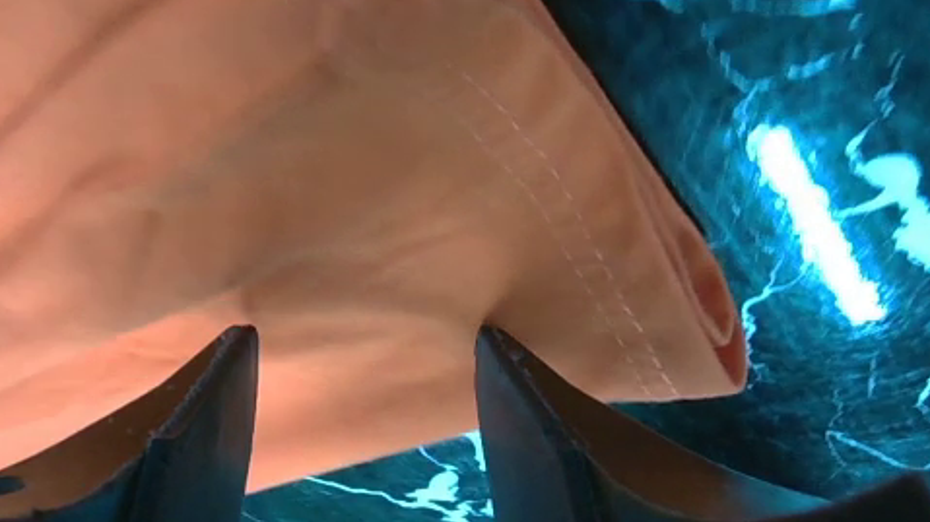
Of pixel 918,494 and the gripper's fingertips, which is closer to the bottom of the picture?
pixel 918,494
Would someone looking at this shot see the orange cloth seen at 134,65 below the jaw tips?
no
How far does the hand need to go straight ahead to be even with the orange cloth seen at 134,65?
1.5 cm
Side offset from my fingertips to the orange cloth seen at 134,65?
3.5 cm to the left
